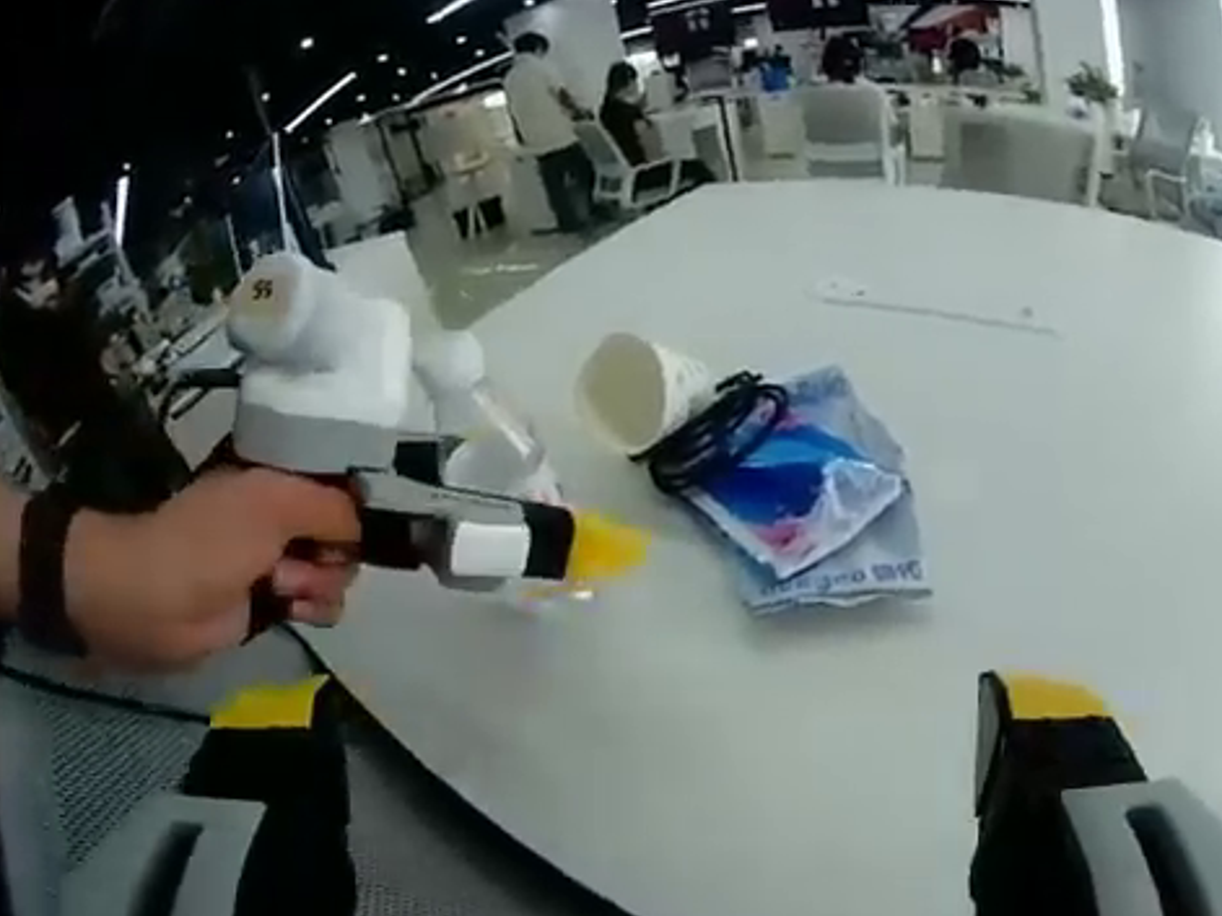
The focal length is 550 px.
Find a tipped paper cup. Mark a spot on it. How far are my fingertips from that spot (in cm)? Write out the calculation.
Where the fingertips would meet: at (702, 673), depth ≈ 12.8 cm
Tipped paper cup: at (642, 390), depth ≈ 34.3 cm
Ahead = object depth − fingertip depth = 34.3 − 12.8 = 21.5 cm
Right of the fingertips ≈ -2.0 cm
Down from the fingertips ≈ -9.3 cm
Distance = √(ahead² + right² + down²) = √(21.5² + (-2.0)² + (-9.3)²) = 23.5 cm
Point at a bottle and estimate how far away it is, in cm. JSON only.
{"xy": [486, 442], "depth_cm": 26.0}
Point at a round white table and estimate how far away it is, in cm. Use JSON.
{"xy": [1114, 359], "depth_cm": 38.8}
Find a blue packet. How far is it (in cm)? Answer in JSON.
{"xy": [815, 502], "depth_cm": 28.9}
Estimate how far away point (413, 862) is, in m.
0.202
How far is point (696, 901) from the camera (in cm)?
17.5
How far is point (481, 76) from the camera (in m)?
4.896
